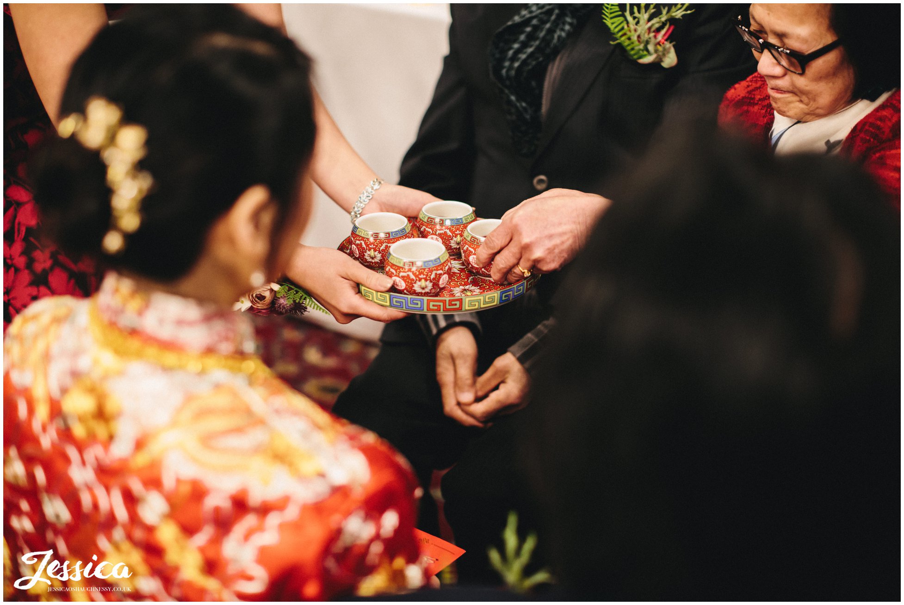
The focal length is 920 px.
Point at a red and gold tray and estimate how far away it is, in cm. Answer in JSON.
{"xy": [453, 291], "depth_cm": 121.1}
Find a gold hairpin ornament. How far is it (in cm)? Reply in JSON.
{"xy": [117, 162], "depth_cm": 74.8}
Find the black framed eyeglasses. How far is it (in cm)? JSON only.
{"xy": [781, 53], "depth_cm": 113.4}
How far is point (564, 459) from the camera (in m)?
0.660
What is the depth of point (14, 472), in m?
0.820
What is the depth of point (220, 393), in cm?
77.6
